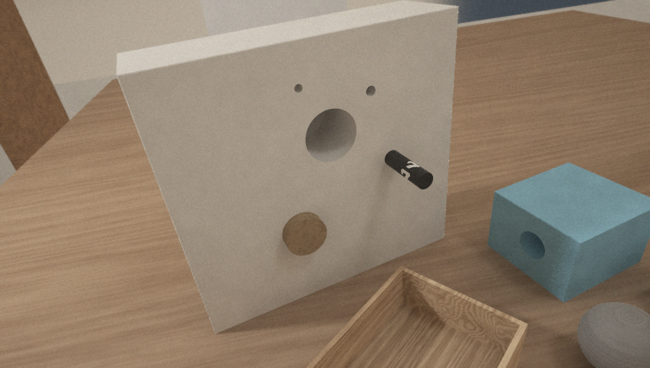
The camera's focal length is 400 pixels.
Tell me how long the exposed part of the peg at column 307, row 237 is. Roughly 0.9 cm
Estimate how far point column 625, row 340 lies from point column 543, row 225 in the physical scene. Roughly 8.0 cm
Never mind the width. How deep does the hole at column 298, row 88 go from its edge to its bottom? Roughly 0.6 cm
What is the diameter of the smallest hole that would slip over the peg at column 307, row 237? Roughly 2.8 cm
